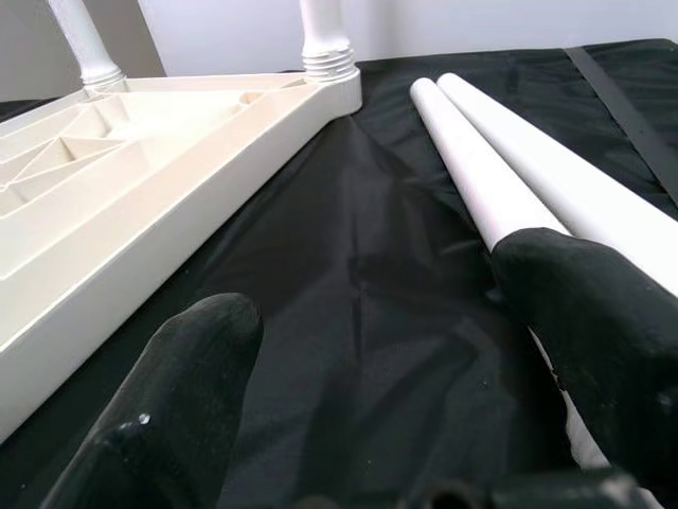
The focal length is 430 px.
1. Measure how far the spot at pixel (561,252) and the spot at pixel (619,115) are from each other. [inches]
Approx. 12.1 inches
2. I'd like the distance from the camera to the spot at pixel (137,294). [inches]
Approx. 8.1 inches
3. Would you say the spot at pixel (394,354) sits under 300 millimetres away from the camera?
Yes
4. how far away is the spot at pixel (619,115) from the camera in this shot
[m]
Approx. 0.318 metres
